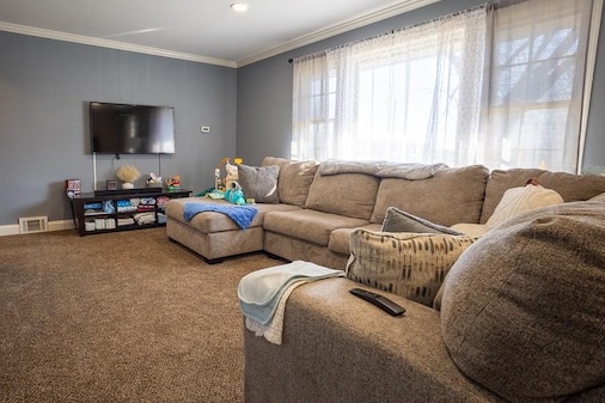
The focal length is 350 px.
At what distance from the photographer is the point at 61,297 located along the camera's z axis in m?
2.38

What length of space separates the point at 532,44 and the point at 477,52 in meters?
0.38

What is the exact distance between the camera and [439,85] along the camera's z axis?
3.09m

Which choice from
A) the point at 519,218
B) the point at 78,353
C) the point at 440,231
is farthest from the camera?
the point at 78,353

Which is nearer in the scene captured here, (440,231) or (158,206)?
(440,231)

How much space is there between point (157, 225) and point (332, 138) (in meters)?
2.61

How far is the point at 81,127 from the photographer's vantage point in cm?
427

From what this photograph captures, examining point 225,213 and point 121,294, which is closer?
point 121,294

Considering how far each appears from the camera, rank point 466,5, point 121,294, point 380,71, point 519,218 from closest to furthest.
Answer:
point 519,218, point 121,294, point 466,5, point 380,71

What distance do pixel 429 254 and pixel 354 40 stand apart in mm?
3351

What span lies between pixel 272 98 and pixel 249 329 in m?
4.22

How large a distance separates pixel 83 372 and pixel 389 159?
9.79 ft

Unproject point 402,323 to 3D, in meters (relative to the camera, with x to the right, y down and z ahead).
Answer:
(0.24, 0.29, 0.87)

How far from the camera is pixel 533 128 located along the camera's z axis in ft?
8.63

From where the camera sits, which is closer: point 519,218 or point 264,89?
point 519,218

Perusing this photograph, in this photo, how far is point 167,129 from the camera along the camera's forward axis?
4888 millimetres

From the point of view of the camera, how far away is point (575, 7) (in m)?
2.38

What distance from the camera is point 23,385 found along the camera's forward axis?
4.93ft

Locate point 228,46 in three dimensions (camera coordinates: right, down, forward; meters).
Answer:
(-1.02, -2.13, 4.62)

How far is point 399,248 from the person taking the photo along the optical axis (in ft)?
3.44

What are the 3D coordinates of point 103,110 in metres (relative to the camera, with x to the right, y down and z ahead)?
(-2.61, -1.19, 4.32)

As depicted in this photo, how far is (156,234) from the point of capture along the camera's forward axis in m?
4.18

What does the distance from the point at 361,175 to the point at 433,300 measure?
7.85 feet
